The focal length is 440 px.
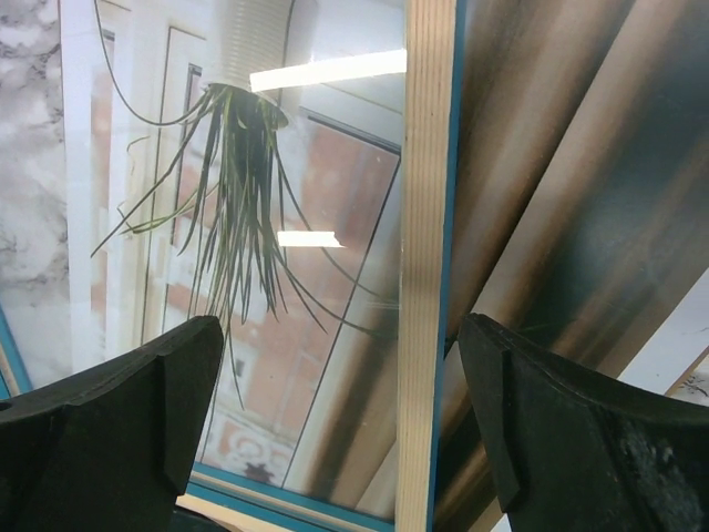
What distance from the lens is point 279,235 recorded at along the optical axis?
20.1 centimetres

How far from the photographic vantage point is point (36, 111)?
22.7 centimetres

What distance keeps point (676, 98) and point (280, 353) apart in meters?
0.195

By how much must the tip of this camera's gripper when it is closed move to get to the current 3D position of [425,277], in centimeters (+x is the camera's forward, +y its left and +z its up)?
(1.6, -3.2, 1.6)

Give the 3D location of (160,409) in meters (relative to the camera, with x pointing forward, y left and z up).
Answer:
(0.101, 0.046, -0.033)

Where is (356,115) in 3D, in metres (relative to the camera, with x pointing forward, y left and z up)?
(0.169, 0.001, 0.059)

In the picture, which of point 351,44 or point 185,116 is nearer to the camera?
point 351,44

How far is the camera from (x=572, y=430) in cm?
7.3

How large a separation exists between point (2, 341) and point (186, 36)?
0.929 ft

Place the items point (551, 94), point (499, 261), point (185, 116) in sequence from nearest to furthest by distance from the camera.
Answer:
1. point (551, 94)
2. point (499, 261)
3. point (185, 116)

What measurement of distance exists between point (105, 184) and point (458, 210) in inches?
7.08

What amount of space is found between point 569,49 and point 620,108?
25mm

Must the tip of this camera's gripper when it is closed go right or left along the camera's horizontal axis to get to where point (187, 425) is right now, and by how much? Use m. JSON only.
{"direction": "left", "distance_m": 0.040}

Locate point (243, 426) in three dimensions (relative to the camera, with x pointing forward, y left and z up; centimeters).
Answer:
(26.1, 6.9, -9.5)

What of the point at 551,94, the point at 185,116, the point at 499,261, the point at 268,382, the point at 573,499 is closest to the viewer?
the point at 573,499

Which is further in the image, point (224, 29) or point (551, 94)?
point (224, 29)

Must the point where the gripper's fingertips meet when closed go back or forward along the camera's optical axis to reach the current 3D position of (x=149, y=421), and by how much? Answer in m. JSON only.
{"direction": "back", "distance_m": 0.052}

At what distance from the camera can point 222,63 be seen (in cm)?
17.9

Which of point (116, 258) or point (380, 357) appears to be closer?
point (380, 357)

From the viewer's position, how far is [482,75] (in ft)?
0.489

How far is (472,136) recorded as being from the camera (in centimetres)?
15.7

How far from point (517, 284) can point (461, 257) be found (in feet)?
0.080

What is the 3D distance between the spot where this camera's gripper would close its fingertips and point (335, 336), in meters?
0.065

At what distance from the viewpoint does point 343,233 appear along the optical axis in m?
0.190

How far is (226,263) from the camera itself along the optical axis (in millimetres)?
217

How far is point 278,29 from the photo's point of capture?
0.166m

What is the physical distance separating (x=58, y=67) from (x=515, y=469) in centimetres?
25.9
